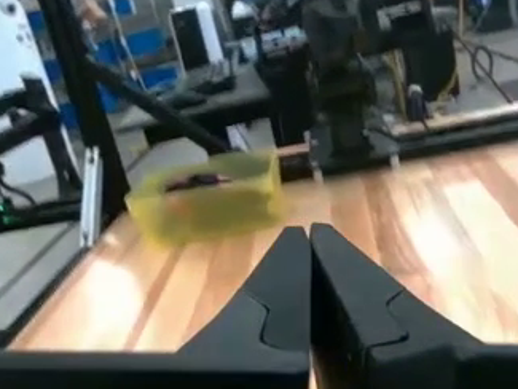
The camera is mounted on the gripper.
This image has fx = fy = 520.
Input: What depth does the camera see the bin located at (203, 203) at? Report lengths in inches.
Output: 23.9 in
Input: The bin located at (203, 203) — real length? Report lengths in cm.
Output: 18.7 cm
